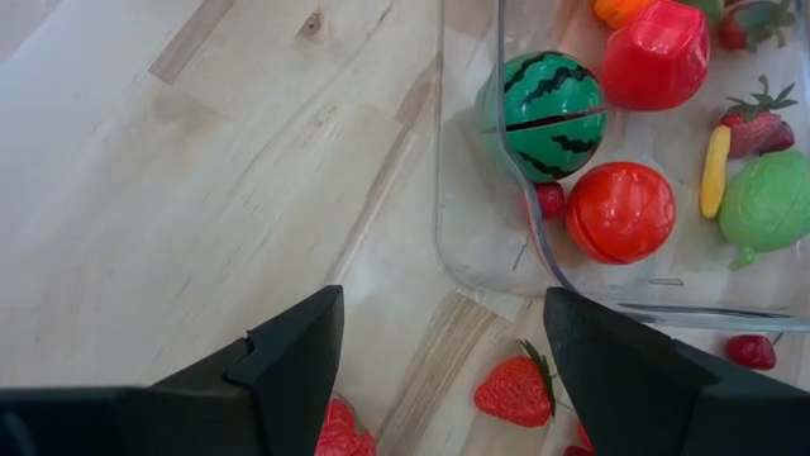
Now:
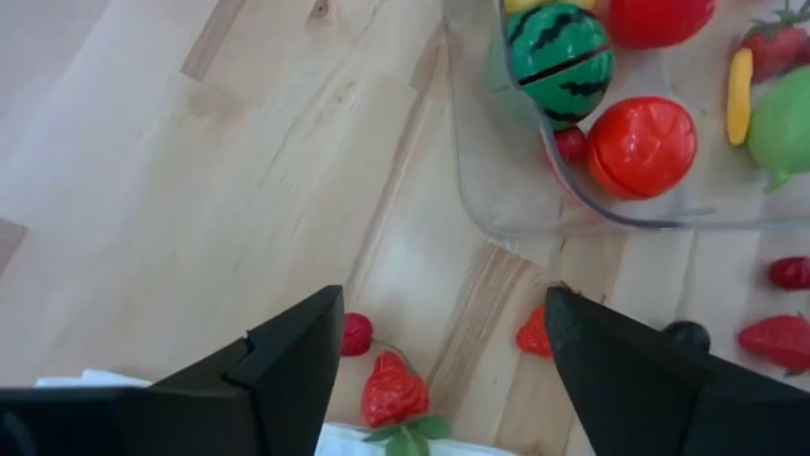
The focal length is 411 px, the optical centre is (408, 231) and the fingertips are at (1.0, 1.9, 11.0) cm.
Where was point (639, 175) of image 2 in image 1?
[616, 241]
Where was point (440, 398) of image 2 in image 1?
[388, 453]
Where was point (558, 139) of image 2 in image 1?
[540, 193]
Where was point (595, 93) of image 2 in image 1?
[585, 151]
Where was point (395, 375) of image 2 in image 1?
[342, 429]
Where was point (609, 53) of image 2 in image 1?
[603, 114]
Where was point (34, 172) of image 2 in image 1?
out of view
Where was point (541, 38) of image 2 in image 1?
[538, 88]
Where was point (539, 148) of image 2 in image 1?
[520, 199]
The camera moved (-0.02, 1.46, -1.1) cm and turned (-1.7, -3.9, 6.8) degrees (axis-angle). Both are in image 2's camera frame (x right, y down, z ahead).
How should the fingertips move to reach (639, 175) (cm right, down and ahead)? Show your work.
Match in image 1: (616, 241)
Lens distortion: small
With the camera's turn undone = (616, 241) rotated by (1.7, 3.9, -6.8) degrees = (652, 202)
Shift in y = 202 - 175 = 27 px
Pixels from centre = 202 - 231 = -29 px
Depth = (focal length × move down - pixels from centre × move ahead) / shift = (411 × 1.46 - (-29) × (-1.1)) / 27 = (600.06 - 31.9) / 27 = 568.16 / 27 = 21.0 cm
Right of the camera = (x - centre x) × depth / focal length = (639 - 408) × 21.0 / 411 = 11.8 cm
Down from the camera = (y - centre y) × depth / focal length = (175 - 231) × 21.0 / 411 = -2.9 cm
Offset = (right, down, depth) - fingertips = (11.8, -2.9, 21.0) - (1.0, 1.9, 11.0) = (10.8, -4.8, 10.0) cm
Is that point where the fingertips would close? no
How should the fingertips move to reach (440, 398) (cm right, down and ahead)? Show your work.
Match in image 1: (388, 453)
Lens distortion: small
With the camera's turn undone = (388, 453) rotated by (1.7, 3.9, -6.8) degrees = (441, 437)
Shift in y = 437 - 398 = 39 px
Pixels from centre = 437 - 231 = 206 px
Depth = (focal length × move down - pixels from centre × move ahead) / shift = (411 × 1.46 - 206 × (-1.1)) / 39 = (600.06 - (-226.6)) / 39 = 826.66 / 39 = 21.2 cm
Right of the camera = (x - centre x) × depth / focal length = (440 - 408) × 21.2 / 411 = 1.7 cm
Down from the camera = (y - centre y) × depth / focal length = (398 - 231) × 21.2 / 411 = 8.6 cm
Offset = (right, down, depth) - fingertips = (1.7, 8.6, 21.2) - (1.0, 1.9, 11.0) = (0.7, 6.7, 10.2) cm
Is that point where the fingertips would close? no
